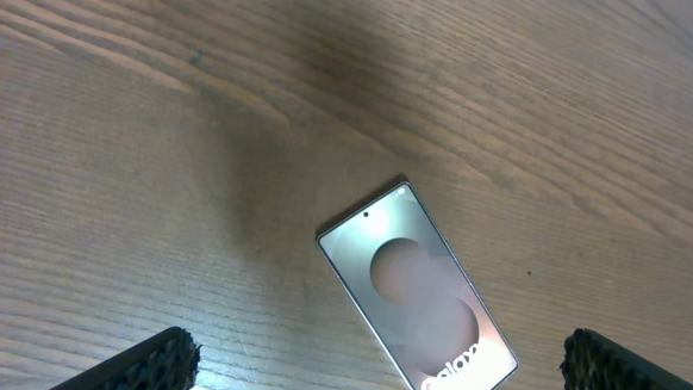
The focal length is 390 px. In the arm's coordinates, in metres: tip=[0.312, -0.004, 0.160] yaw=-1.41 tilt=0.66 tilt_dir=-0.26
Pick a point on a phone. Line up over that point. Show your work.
Phone: pixel (384, 246)
Going straight down, the gripper lands at: (301, 300)
Gap right in the picture ~ 0.052 m
Gap up in the picture ~ 0.036 m
Picture right, in the arm's axes = (cos(yaw), sin(yaw)) = (cos(-1.41), sin(-1.41)) = (0.160, -0.987)
Picture up, in the arm's axes = (-sin(yaw), cos(yaw)) = (0.987, 0.160)
Move = gap right * picture right + gap up * picture up = 0.052 * (0.160, -0.987) + 0.036 * (0.987, 0.160) = (0.044, -0.046) m
Target = tip + move = (0.312, -0.004) + (0.044, -0.046) = (0.356, -0.050) m
Distance to move = sqrt(0.044**2 + (-0.046)**2) = 0.064 m
Already lined up (within 0.02 m)? 0.064 >= 0.02, so no
